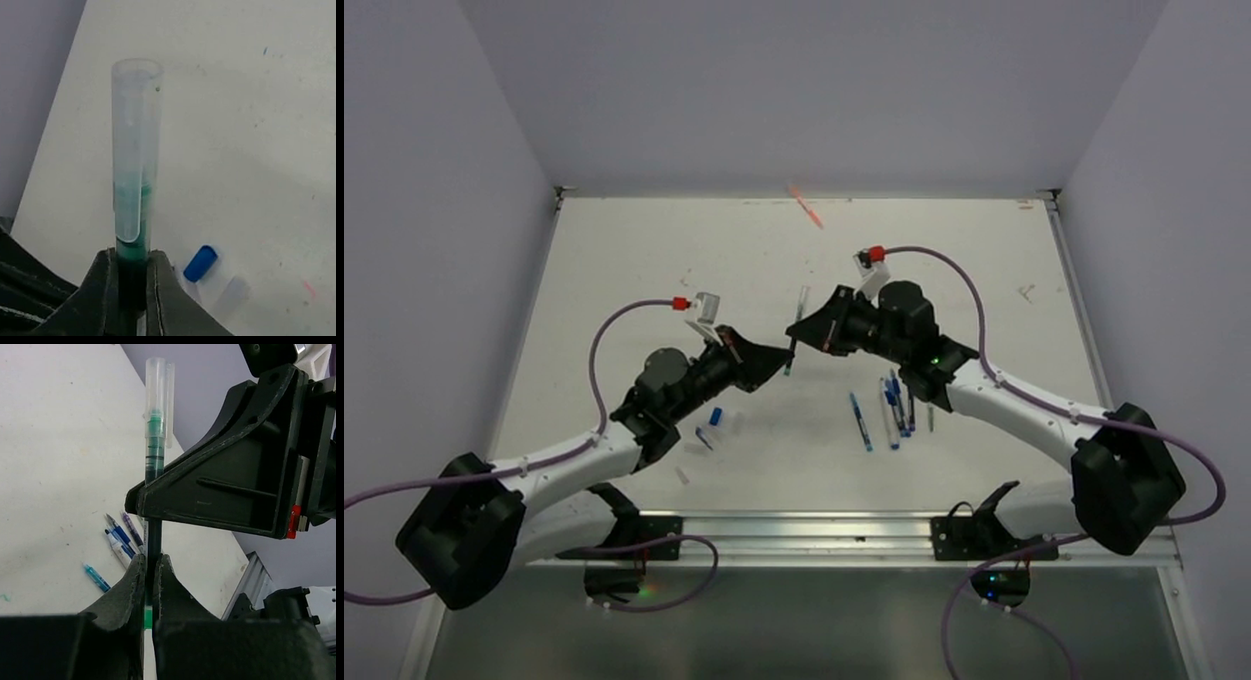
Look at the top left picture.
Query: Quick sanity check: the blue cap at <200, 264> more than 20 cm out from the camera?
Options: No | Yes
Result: Yes
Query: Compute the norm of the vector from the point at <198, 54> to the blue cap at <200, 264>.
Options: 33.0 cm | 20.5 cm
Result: 20.5 cm
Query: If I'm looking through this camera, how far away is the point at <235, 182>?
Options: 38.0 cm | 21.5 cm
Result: 38.0 cm
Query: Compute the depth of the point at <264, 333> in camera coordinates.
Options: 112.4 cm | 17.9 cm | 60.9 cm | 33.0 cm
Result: 33.0 cm
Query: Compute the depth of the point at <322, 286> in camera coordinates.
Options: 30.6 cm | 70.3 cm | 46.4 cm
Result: 30.6 cm
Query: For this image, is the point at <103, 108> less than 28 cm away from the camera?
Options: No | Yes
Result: No
